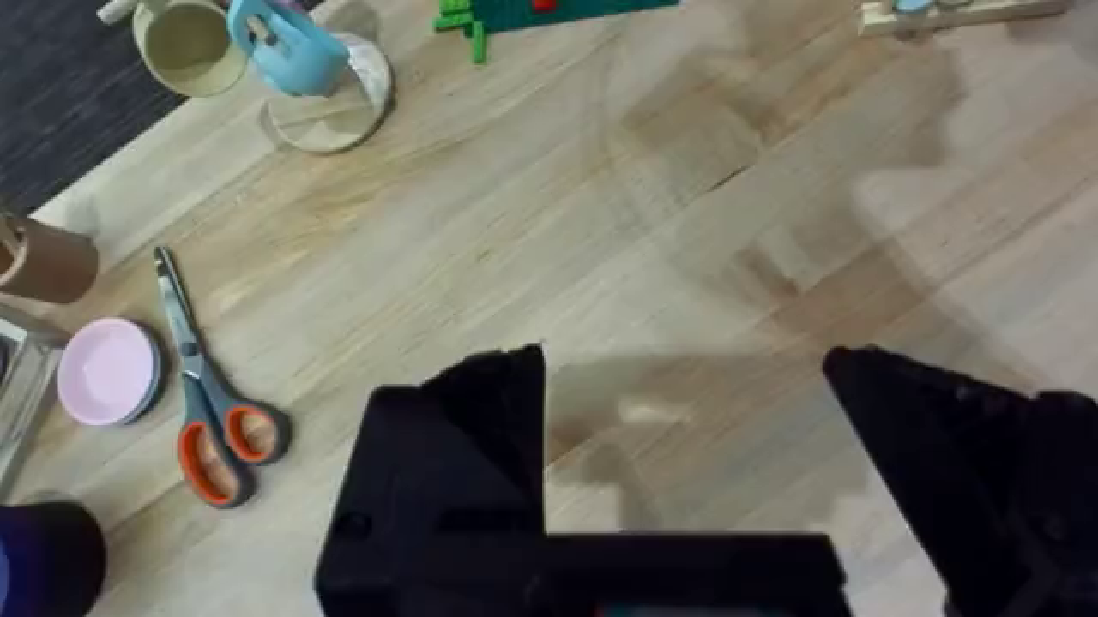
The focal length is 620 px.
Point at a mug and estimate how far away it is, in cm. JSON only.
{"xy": [191, 43], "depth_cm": 36.7}
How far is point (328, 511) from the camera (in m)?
0.43
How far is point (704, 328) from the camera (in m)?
0.41
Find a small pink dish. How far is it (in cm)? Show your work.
Location: (108, 372)
Edge pixels: (111, 317), (111, 425)
Span in the image = 425 − 317 = 108 px
Real span ≈ 8.0 cm
Depth = focal length × real span / span in the image = 620 × 8.0 / 108 = 45.9 cm
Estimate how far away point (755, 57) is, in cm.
43.4
